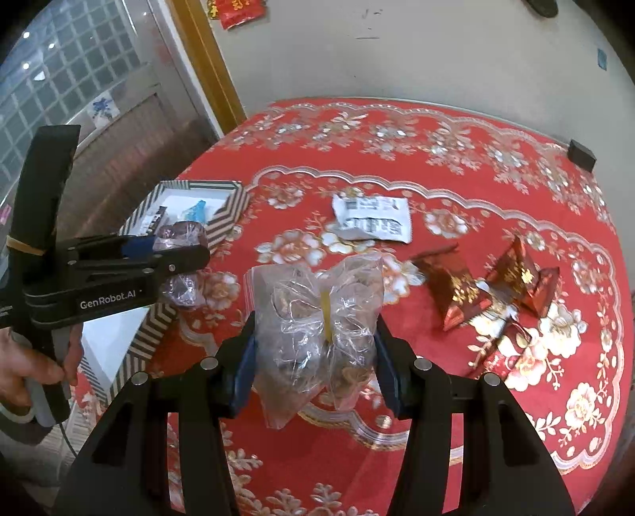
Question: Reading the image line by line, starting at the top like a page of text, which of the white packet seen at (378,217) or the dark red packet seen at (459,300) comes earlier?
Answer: The white packet

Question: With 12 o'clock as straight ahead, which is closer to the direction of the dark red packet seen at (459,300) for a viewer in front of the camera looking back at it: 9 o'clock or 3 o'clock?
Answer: 9 o'clock

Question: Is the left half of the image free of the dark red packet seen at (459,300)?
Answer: Yes

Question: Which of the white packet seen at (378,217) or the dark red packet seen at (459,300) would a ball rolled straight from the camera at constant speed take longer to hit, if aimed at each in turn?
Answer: The white packet

